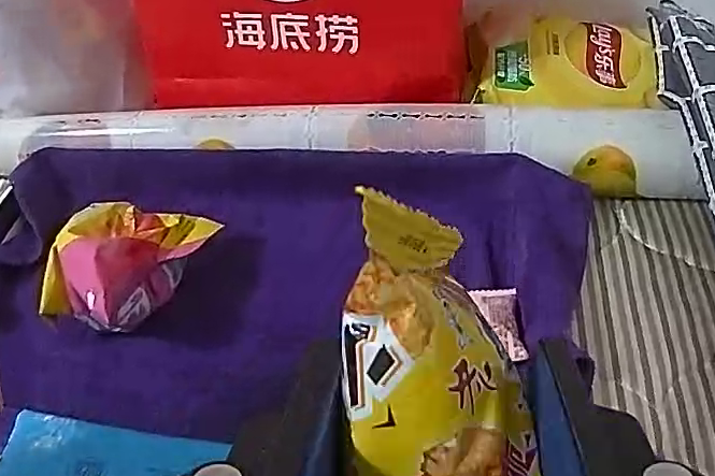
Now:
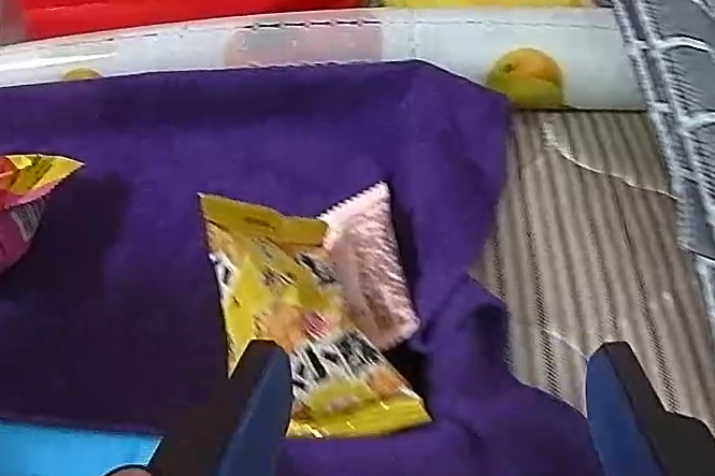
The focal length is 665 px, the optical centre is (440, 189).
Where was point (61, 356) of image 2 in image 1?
[206, 388]
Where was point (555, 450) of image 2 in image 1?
hidden
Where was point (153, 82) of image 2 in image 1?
[282, 156]
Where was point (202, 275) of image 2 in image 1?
[330, 325]
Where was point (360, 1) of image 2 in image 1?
[463, 94]
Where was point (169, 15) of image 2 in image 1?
[291, 95]
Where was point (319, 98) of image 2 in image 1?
[430, 180]
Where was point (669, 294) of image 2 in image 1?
out of view
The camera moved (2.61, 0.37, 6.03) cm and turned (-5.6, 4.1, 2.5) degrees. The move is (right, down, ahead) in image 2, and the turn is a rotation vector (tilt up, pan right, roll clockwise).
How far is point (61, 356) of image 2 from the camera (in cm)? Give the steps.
Same point in image 1: (206, 388)
Lens distortion: too large to triangulate
Estimated depth ≈ 23.8 cm
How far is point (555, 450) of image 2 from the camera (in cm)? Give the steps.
Same point in image 1: hidden, so can't triangulate
Estimated depth ≈ 20.9 cm
